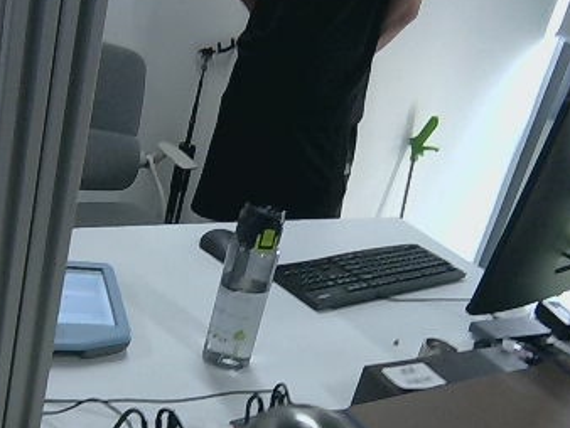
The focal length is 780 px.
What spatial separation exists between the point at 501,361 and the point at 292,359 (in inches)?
12.69

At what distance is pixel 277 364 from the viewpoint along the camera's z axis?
1.17 metres

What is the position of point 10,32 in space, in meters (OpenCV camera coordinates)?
(-0.167, -0.110, 0.479)

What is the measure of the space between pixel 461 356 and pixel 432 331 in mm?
237

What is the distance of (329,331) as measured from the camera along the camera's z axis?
1326 mm

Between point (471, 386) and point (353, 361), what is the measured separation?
21.0 cm

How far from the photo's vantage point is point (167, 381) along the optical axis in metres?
1.06

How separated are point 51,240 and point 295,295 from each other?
2.928 ft

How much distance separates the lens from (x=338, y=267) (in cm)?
151.0

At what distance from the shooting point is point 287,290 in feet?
4.67

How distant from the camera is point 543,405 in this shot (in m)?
1.12

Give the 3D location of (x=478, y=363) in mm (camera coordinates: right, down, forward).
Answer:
(290, 225, 1184)

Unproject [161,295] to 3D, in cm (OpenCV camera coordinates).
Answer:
(-21.0, 13.8, 131.5)

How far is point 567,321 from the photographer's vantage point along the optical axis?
130.6 centimetres

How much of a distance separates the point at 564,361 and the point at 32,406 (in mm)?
941

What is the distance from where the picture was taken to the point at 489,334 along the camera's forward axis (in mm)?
1289

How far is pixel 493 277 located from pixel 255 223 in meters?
0.35

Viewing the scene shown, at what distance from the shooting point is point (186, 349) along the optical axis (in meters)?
1.16
